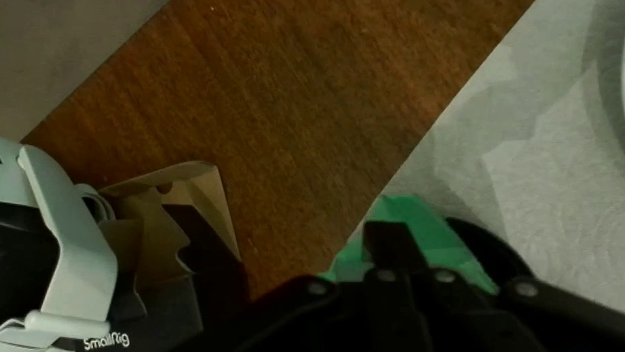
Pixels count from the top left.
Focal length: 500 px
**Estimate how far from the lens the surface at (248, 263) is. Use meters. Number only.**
0.315

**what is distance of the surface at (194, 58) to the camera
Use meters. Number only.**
0.336

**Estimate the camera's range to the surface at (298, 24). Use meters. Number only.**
0.316

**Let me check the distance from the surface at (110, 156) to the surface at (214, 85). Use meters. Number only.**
0.093

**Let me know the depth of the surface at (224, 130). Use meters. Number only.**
0.326

